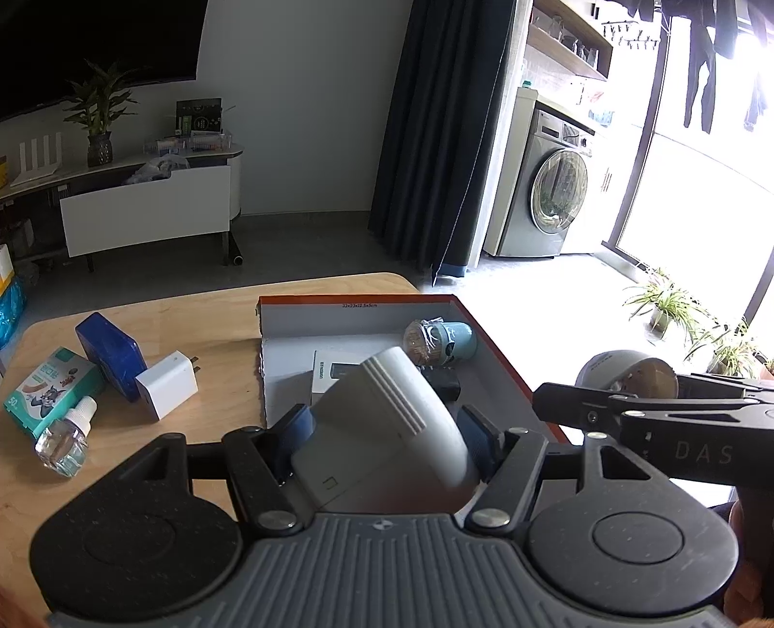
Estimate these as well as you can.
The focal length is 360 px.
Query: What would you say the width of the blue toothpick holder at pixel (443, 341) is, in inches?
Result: 1.9
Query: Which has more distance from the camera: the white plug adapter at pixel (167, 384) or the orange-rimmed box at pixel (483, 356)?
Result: orange-rimmed box
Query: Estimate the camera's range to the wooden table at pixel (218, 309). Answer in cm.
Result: 41.4
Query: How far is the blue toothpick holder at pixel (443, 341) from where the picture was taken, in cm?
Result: 36.0
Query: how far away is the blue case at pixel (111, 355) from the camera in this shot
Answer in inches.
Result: 9.6
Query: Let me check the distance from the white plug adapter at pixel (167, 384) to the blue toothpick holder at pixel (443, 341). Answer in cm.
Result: 26.2
